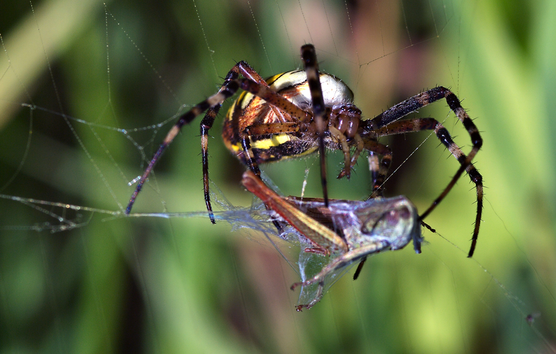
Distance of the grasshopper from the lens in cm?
3.0 cm.
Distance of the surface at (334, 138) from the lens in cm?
4.0 cm.
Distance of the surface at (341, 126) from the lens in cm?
4.0 cm.
